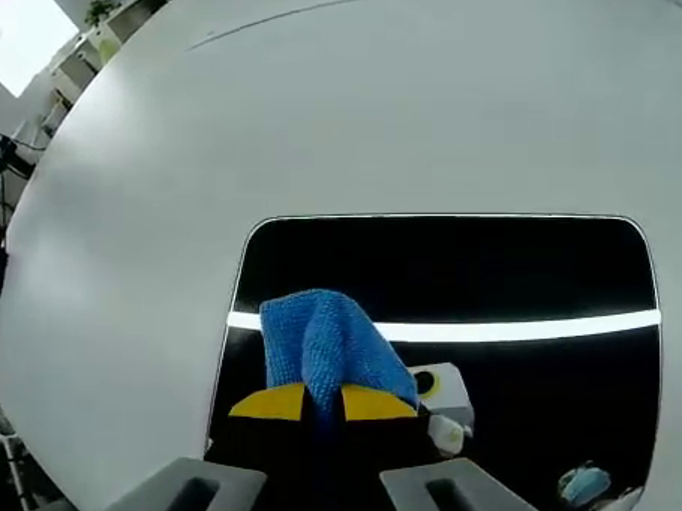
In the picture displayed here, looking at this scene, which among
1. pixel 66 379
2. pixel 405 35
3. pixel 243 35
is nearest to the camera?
pixel 66 379

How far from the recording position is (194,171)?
21.5cm

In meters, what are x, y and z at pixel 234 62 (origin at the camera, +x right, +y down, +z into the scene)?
(-0.107, -0.206, 0.275)

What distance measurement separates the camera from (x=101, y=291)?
19.2cm

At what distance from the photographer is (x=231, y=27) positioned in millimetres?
326

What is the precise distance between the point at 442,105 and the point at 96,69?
5236 millimetres

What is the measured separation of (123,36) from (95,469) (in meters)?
4.16

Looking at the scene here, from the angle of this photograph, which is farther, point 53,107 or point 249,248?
point 53,107

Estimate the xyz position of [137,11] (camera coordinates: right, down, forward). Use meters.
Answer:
(-2.370, -3.004, 2.345)

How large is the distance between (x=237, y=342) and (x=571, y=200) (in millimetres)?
200

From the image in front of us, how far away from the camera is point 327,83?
221mm

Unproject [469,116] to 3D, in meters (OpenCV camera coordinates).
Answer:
(0.086, -0.089, 0.179)

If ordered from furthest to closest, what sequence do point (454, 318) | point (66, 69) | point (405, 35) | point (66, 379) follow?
1. point (66, 69)
2. point (405, 35)
3. point (66, 379)
4. point (454, 318)

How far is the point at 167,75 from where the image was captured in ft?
1.03

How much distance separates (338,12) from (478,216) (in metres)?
0.29

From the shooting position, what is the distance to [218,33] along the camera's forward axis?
0.33 metres

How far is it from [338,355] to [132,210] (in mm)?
216

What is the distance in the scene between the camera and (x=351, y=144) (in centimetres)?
18.9

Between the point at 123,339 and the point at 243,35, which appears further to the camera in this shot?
the point at 243,35

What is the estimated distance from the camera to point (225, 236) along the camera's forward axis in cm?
18.3

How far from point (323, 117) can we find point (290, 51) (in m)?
0.12

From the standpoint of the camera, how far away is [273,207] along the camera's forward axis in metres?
0.18

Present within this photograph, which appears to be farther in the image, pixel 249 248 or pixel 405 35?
pixel 405 35
